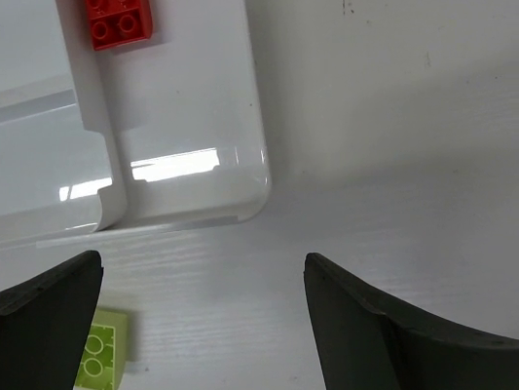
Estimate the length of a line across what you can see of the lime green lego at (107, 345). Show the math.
Physical span ≈ 5.1 cm
Edges: (96, 389), (116, 312)
Span in the image = √((116 - 96)² + (389 - 312)²) = 80 px
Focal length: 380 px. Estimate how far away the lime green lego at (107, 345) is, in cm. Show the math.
Depth = focal length × physical span / span in the image = 380 × 5.1 / 80 = 24.2 cm
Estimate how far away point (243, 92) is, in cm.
22.1
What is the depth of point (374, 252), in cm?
22.5
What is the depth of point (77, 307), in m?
0.125
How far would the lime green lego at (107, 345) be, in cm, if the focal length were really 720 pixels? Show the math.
Depth = focal length × physical span / span in the image = 720 × 5.1 / 80 = 45.9 cm
